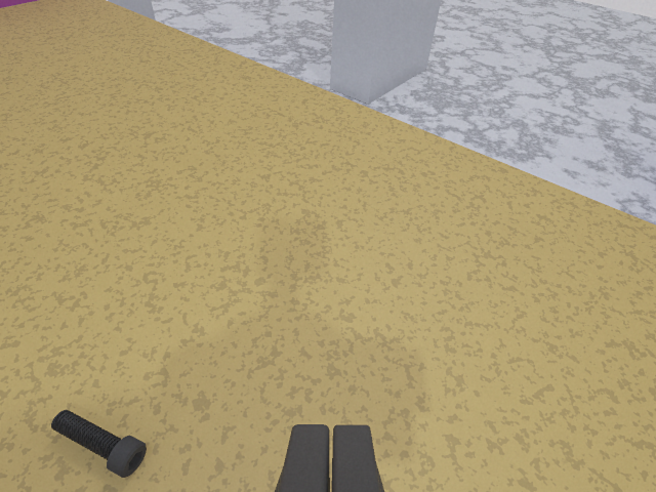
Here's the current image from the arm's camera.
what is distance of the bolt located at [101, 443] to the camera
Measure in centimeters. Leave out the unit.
22.6
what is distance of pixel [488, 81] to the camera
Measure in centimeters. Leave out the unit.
234.6
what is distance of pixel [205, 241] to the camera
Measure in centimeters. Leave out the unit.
35.5
